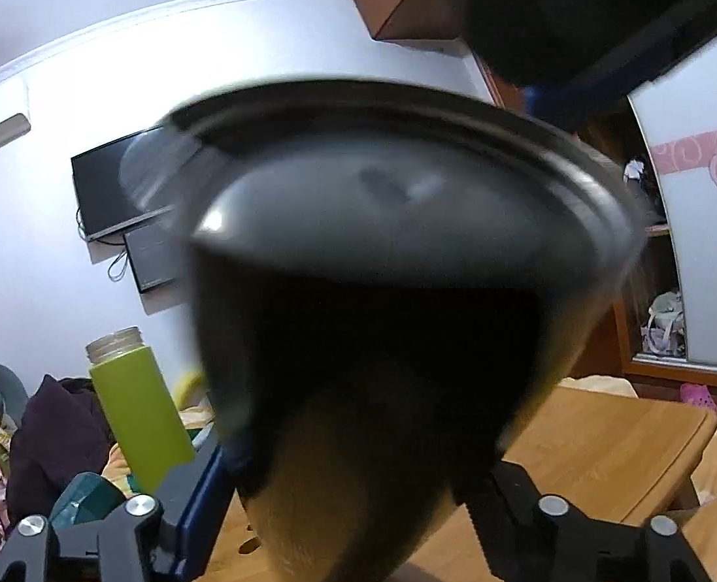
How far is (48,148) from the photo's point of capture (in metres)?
1.48

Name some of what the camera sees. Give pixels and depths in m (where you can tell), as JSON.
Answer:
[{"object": "wooden table", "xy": [609, 451], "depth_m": 0.203}, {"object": "black tumbler cup", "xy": [380, 359]}]

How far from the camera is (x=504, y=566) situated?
6.5cm

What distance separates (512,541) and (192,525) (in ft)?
0.22

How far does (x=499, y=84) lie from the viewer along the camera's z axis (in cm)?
229.5

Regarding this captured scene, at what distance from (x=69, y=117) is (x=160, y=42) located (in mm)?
635

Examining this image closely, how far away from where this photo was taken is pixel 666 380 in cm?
119.4

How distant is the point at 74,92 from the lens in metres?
1.53

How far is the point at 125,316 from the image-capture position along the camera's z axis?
5.325 ft

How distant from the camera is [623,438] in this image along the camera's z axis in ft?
0.68

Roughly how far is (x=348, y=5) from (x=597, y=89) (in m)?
2.74

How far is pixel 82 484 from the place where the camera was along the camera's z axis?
0.27 m

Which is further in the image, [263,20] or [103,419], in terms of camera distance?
[263,20]

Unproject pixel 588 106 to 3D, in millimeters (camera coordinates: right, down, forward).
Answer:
(65, -53, 91)

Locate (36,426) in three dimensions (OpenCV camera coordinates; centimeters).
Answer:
(-81.3, 32.2, 72.9)

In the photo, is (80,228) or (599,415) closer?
(599,415)

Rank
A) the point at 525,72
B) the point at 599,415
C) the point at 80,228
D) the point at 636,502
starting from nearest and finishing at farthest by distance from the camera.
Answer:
the point at 525,72 < the point at 636,502 < the point at 599,415 < the point at 80,228

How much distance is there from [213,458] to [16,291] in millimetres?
2061
